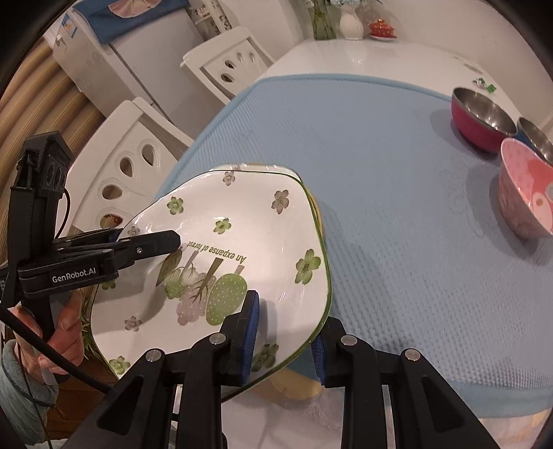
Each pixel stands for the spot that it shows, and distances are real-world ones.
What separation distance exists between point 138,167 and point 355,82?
48.1 centimetres

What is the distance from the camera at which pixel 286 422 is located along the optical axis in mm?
148

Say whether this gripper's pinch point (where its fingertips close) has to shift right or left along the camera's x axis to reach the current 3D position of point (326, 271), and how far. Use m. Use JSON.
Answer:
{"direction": "right", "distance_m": 0.022}

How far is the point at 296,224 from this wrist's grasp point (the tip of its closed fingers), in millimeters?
51

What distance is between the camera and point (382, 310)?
16.1cm

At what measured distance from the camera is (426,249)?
167 mm

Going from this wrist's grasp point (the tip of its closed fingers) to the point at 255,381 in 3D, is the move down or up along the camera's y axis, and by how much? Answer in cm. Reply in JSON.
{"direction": "down", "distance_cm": 2.8}

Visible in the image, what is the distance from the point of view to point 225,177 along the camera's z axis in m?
0.170

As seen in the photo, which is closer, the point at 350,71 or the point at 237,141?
the point at 237,141

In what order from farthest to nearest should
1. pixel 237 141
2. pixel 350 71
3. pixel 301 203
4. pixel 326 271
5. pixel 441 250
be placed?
pixel 350 71 > pixel 237 141 > pixel 441 250 > pixel 301 203 > pixel 326 271

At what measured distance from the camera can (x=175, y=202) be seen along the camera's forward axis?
0.584 feet

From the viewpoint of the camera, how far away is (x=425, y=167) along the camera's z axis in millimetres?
199

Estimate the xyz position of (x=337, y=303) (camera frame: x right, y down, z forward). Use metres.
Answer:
(0.051, 0.051, 0.175)

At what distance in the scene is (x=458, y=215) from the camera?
167 mm

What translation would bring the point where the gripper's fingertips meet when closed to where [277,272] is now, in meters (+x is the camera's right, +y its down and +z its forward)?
(-0.002, -0.019, 0.001)

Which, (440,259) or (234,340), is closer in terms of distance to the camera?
(234,340)

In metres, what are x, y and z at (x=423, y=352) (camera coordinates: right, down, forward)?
(0.123, 0.091, 0.133)

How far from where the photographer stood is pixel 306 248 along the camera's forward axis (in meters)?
0.122

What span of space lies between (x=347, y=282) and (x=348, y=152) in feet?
0.531

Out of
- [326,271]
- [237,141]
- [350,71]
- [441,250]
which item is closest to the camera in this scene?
[326,271]

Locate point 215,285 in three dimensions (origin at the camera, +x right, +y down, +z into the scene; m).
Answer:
(-0.045, 0.029, 0.147)

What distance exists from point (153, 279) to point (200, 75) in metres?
0.525

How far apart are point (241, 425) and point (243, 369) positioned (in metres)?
0.167

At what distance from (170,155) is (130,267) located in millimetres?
367

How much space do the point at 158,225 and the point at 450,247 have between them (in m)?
0.283

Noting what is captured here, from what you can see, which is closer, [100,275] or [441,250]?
[100,275]

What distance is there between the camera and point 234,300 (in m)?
0.136
